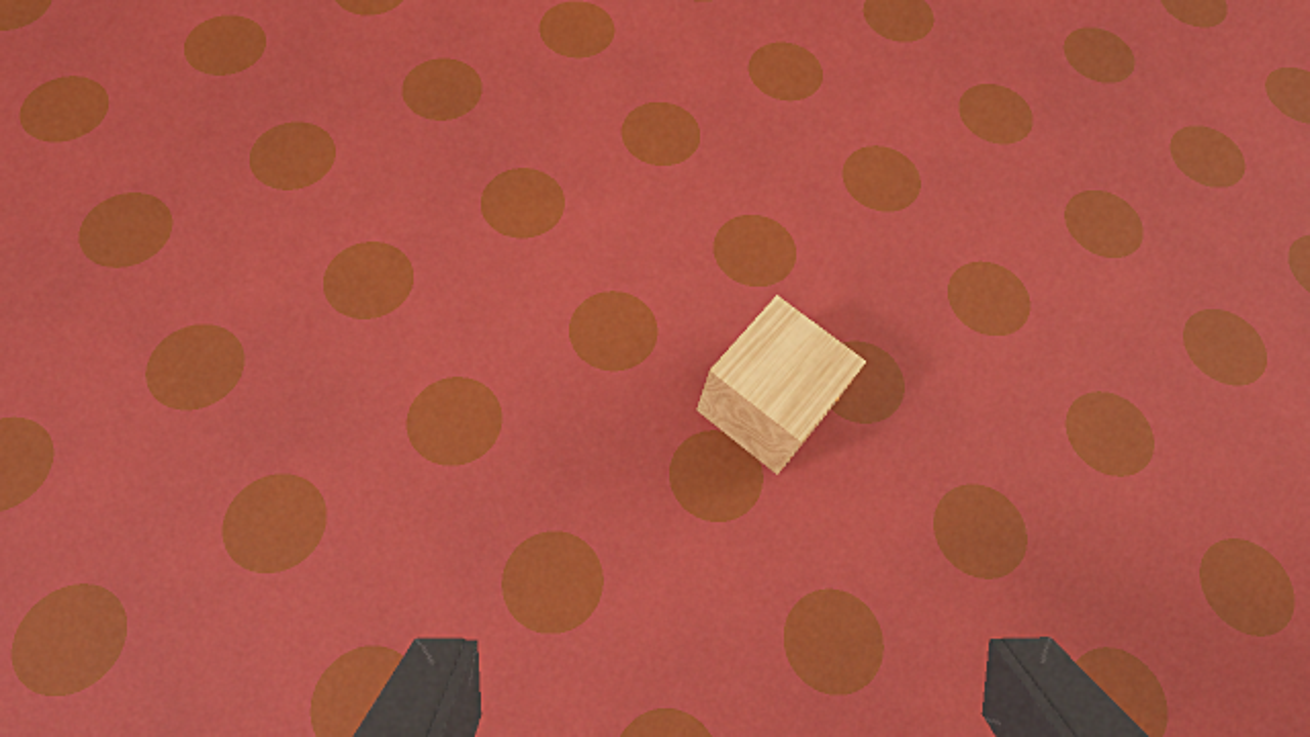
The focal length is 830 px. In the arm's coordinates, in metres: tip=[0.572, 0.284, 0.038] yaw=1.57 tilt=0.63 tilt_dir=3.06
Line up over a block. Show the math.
Block: pixel (776, 383)
Spot straight below the gripper: (664, 701)
Gap right in the picture ≈ 0.026 m
Gap up in the picture ≈ 0.072 m
Picture right, in the arm's axes = (cos(yaw), sin(yaw)) = (cos(1.57), sin(1.57)) = (0.001, 1.000)
Picture up, in the arm's axes = (-sin(yaw), cos(yaw)) = (-1.000, 0.001)
Move = gap right × picture right + gap up × picture up = 0.026 × (0.001, 1.000) + 0.072 × (-1.000, 0.001) = (-0.072, 0.026) m
Goal = tip + move = (0.572, 0.284) + (-0.072, 0.026) = (0.500, 0.310) m
Distance to move = √((-0.072)² + 0.026²) = 0.077 m
Lined up already (within 0.02 m)? 0.077 ≥ 0.02, so no
